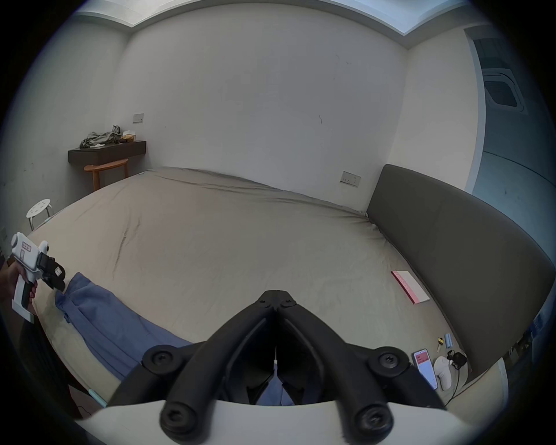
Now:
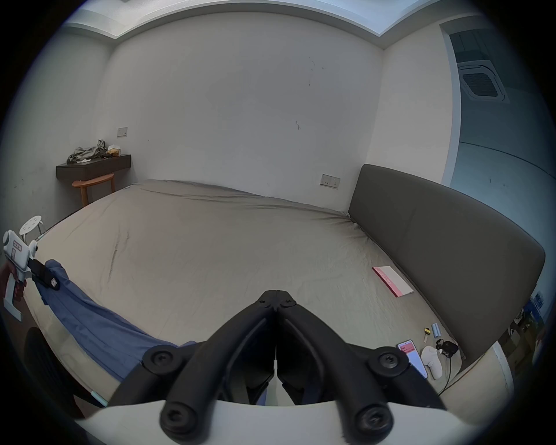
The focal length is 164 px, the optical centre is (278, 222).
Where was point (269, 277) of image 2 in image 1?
[289, 276]
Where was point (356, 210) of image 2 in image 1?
[375, 210]
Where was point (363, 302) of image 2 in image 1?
[383, 307]
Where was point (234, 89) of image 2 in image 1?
[256, 79]
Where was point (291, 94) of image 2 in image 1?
[315, 87]
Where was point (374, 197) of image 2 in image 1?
[395, 199]
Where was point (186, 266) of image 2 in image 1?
[201, 259]
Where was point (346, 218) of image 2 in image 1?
[365, 218]
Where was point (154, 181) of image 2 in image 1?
[170, 169]
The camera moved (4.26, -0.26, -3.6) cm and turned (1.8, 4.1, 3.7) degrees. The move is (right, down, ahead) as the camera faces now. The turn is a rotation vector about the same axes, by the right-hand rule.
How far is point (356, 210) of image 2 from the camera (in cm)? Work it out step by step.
Same point in image 1: (375, 210)
Lens distortion: too large to triangulate
Estimated depth ≈ 131.4 cm
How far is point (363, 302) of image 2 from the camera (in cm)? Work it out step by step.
Same point in image 1: (383, 307)
Lens distortion: too large to triangulate
Estimated depth ≈ 50.4 cm
